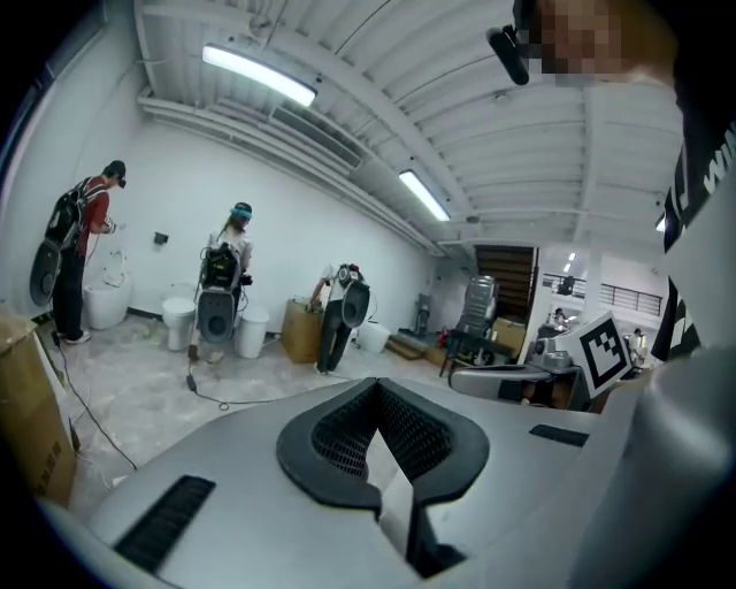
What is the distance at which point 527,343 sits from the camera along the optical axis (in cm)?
232.9

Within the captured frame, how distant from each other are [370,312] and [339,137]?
9.886ft

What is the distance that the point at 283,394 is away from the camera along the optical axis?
132.2cm

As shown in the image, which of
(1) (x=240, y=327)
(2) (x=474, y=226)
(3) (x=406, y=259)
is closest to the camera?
(1) (x=240, y=327)

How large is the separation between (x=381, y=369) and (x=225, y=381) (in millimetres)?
1965

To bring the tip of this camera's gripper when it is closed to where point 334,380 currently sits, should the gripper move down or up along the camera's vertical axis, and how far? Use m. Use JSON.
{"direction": "down", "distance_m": 0.921}

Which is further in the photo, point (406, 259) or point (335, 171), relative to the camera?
point (406, 259)

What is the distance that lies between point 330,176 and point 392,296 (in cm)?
270.2

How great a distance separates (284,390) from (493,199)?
3.544 meters

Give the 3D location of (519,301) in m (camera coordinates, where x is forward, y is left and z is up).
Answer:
(3.463, -3.470, -0.174)

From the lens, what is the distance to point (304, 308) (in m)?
2.061

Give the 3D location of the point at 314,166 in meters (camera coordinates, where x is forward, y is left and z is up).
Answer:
(1.916, 0.781, 1.689)

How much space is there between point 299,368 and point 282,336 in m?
0.781

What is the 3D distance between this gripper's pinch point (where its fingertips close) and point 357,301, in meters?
1.775

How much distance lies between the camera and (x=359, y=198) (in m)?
2.552

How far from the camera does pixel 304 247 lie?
2.521 metres

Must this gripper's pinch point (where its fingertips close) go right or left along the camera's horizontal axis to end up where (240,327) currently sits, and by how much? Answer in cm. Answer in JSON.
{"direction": "left", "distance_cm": 142.7}

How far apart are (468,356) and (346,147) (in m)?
3.759

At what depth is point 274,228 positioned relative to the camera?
2.185m

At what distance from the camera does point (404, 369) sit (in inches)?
105.67

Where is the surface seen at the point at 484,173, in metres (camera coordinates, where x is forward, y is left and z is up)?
(1.703, -1.386, 1.528)

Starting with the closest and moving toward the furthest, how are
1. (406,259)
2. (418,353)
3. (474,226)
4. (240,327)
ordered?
(240,327)
(474,226)
(418,353)
(406,259)

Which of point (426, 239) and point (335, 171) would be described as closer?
point (335, 171)

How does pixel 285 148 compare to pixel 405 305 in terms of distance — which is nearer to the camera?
pixel 285 148

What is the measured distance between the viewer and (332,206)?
2.683 meters

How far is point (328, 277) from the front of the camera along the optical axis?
206.1 centimetres

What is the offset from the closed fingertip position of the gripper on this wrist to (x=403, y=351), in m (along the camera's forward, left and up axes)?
(3.257, -0.572, -1.085)
